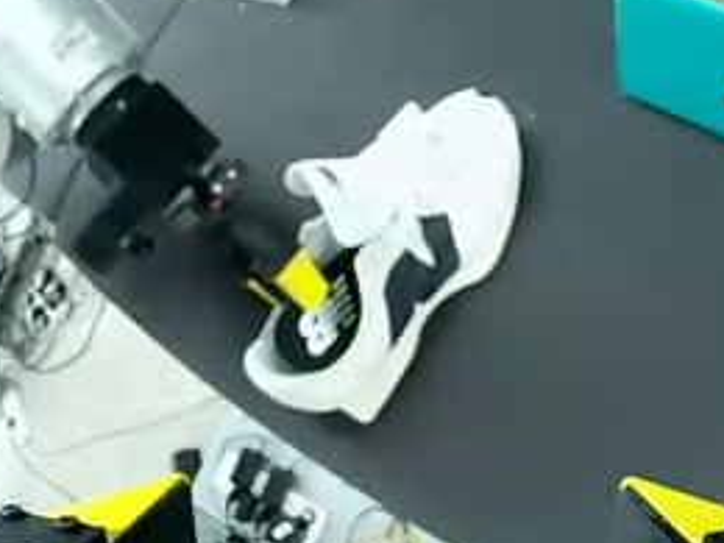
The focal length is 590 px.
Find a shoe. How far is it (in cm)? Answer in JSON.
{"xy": [419, 210], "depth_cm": 41.8}
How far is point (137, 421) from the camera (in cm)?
147.9
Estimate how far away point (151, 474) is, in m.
1.425
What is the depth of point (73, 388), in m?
1.584
